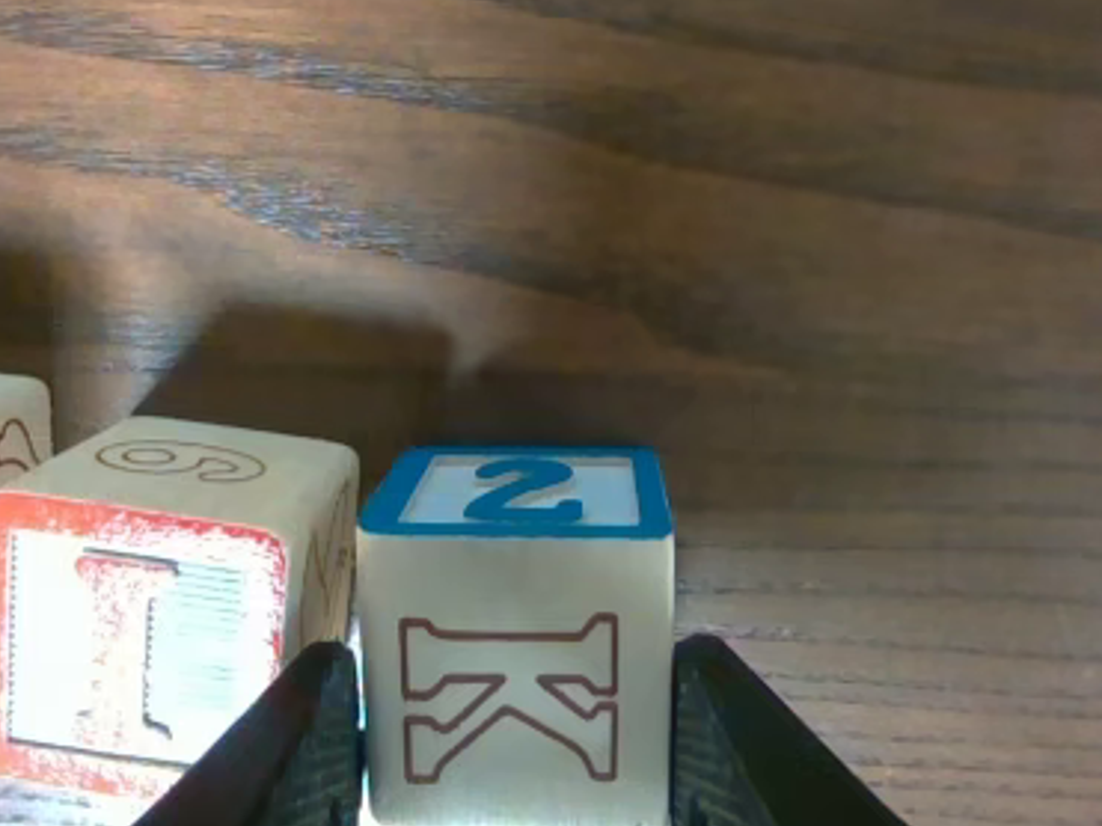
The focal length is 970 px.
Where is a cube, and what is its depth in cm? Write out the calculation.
Position in the image: (515, 536)
Edge pixels: (363, 641), (669, 641)
Apparent size = 669 - 363 = 306 px
Actual size ≈ 2.8 cm
Depth = focal length * actual size / apparent size = 970 * 2.8 / 306 = 8.9 cm
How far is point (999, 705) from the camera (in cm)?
11.6
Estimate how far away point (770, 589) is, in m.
0.116
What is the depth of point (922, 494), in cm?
11.3
